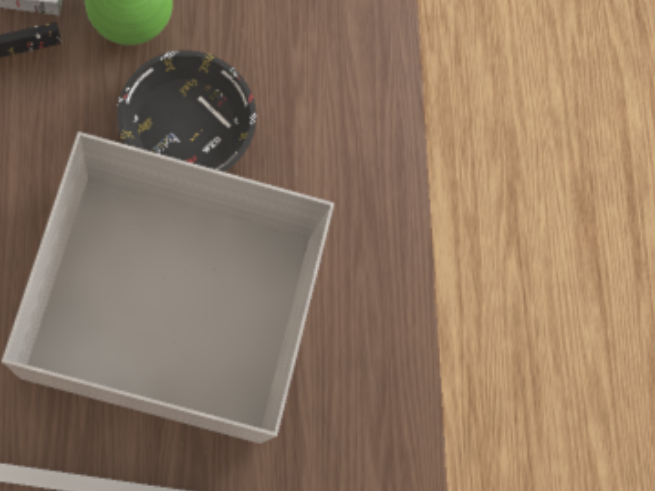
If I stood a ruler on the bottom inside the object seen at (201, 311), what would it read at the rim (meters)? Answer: 0.104 m.
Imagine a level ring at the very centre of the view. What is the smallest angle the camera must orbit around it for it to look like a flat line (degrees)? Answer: 74°.
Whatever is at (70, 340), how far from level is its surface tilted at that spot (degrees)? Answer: 0°.
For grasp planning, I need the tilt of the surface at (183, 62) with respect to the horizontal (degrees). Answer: 61°.
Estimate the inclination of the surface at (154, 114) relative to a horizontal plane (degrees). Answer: 0°.
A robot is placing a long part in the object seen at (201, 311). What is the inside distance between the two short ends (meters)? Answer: 0.174 m.
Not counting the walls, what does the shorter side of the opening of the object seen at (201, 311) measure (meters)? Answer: 0.153 m.
